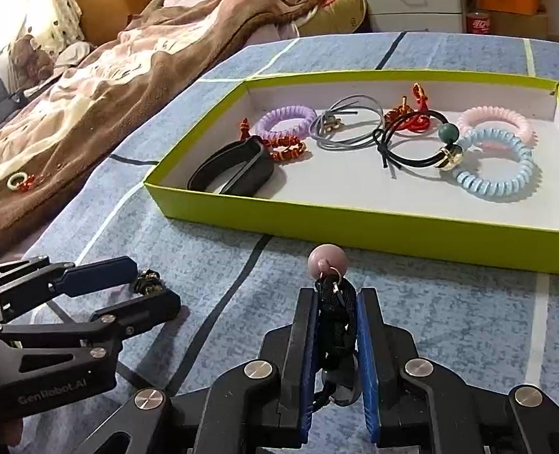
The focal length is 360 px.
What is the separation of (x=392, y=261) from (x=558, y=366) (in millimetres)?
97

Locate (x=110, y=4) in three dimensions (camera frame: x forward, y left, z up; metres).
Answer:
(1.843, 1.190, 1.430)

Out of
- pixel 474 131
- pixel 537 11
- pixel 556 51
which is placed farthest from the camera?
pixel 537 11

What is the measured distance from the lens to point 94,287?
0.681 ft

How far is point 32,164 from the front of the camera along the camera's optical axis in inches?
24.77

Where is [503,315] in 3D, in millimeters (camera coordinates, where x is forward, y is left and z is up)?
(132, -98, -41)

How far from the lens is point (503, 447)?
0.175 feet

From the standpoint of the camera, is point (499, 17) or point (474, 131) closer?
point (474, 131)

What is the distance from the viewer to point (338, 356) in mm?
102

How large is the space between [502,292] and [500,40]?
32.2 centimetres

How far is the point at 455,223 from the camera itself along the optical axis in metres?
0.14

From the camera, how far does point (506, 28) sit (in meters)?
1.11

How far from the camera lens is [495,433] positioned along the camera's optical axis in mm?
55

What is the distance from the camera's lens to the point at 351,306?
110 millimetres

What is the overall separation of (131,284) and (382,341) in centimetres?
19.0

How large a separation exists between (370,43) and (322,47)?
6.3 cm

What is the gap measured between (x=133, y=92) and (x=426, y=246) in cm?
77.2

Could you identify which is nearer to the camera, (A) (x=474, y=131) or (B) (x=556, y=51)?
(A) (x=474, y=131)

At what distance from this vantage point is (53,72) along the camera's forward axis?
197.5 centimetres

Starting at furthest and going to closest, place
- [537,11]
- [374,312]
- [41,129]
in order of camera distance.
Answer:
[537,11]
[41,129]
[374,312]

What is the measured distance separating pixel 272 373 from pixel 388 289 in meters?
0.10

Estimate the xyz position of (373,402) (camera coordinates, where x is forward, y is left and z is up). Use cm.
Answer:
(6.8, -1.9, -3.8)
